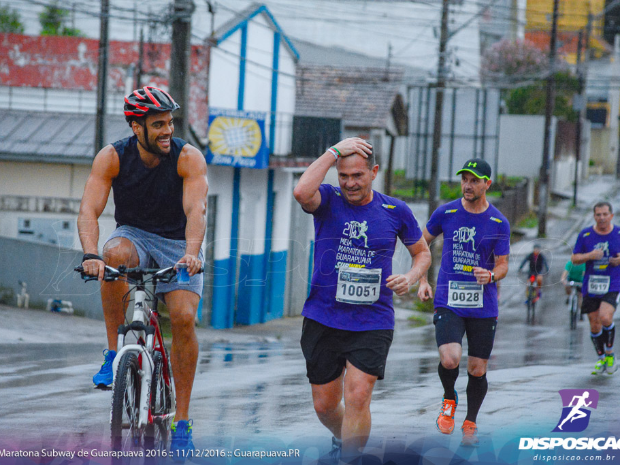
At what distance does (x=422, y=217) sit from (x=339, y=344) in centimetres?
2667

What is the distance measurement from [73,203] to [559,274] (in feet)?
50.9

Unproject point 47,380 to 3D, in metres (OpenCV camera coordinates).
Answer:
(-2.59, 1.46, 8.35)

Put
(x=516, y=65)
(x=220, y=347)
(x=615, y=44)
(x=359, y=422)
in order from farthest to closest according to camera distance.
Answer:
1. (x=615, y=44)
2. (x=516, y=65)
3. (x=220, y=347)
4. (x=359, y=422)

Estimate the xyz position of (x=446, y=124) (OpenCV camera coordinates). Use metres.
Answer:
(6.64, -5.22, 41.26)

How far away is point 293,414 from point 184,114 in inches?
266

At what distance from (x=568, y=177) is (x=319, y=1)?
684 inches

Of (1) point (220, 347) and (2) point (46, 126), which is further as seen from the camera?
(2) point (46, 126)

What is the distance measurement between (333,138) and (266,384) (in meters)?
11.7

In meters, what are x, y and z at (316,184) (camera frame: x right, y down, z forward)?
(0.03, -0.27, 4.79)

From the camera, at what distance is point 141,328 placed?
4916 mm

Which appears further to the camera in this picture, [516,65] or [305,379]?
[516,65]

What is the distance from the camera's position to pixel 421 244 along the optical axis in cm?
511

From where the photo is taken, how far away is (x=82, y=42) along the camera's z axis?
24451mm

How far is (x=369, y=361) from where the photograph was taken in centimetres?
485

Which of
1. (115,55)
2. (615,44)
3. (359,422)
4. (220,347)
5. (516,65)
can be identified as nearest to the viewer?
(359,422)

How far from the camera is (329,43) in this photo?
44.9m

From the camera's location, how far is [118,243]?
5.14 metres

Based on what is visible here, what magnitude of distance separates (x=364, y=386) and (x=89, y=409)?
297 centimetres

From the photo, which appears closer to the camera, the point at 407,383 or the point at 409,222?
the point at 409,222

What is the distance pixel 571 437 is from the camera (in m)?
5.93

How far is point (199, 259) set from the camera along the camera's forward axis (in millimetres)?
4873

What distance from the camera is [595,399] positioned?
7937mm
